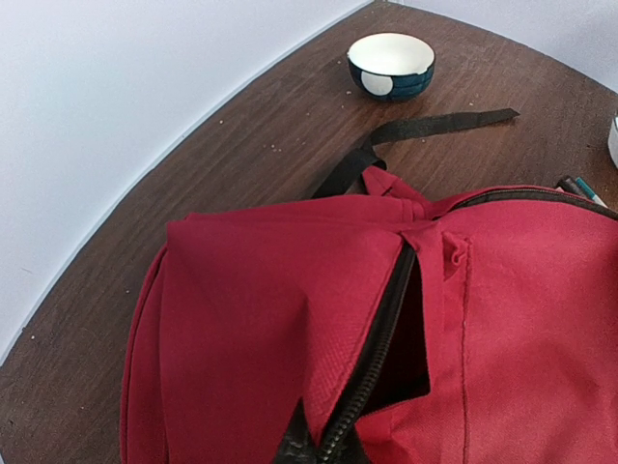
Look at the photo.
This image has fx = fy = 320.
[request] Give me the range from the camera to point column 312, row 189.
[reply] Around 358 millimeters.
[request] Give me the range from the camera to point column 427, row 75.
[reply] Around 348 millimeters.
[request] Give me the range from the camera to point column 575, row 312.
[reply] Around 161 millimeters.
